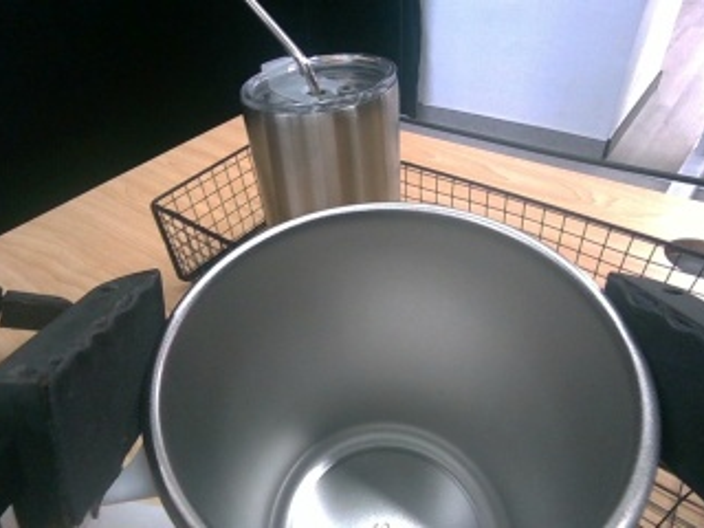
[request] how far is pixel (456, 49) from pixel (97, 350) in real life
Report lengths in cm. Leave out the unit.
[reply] 199.1
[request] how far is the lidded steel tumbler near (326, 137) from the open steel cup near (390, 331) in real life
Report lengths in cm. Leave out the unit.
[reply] 15.1
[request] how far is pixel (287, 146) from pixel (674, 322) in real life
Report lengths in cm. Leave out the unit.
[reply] 20.0
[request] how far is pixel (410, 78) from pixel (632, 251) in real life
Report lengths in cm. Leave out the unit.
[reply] 175.2
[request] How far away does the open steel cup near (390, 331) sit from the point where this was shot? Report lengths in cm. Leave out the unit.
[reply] 11.2
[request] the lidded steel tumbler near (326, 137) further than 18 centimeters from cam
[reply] yes
